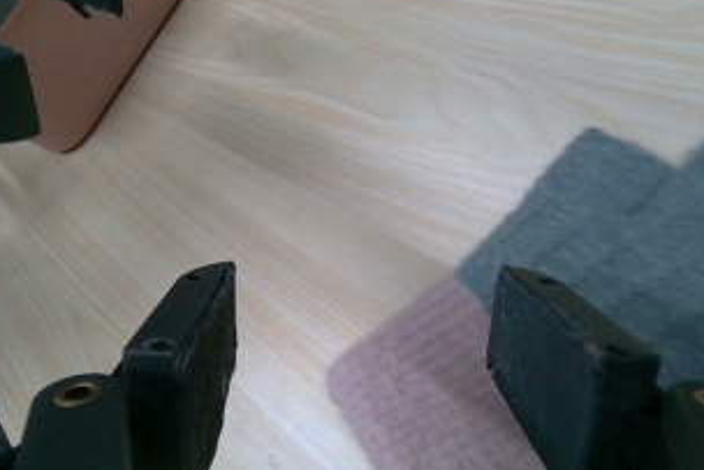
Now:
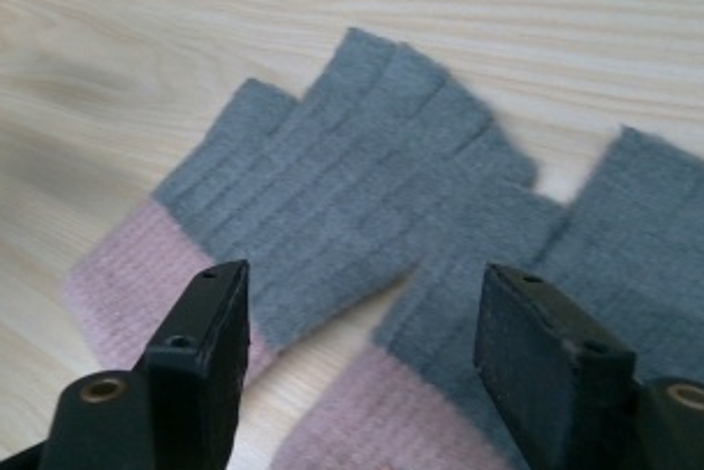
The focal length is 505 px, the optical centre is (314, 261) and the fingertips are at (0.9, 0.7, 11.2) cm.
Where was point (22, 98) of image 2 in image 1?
[258, 114]
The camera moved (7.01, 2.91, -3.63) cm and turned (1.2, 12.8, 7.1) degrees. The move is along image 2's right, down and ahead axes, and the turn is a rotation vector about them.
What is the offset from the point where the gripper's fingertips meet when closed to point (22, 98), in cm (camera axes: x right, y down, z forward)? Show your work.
Match in image 1: (258, 114)
Lens distortion: small
Without the rotation = (258, 114) rotated by (-1.2, -12.8, -7.1) degrees = (121, 133)
Disparity in x = 121 - 22 = 99 px
Pixels from centre = 121 - 314 = -193 px
Depth = (focal length * move right - pixels from centre * move ahead) / disparity = (505 * 7.01 - (-193) * (-3.63)) / 99 = (3540.05 - 700.59) / 99 = 2839.46 / 99 = 28.7 cm
Right of the camera ≈ -16.8 cm
Down from the camera ≈ -9.4 cm
Offset = (right, down, depth) - fingertips = (-16.8, -9.4, 28.7) - (0.9, 0.7, 11.2) = (-17.7, -10.1, 17.5) cm
Between the fingers? no
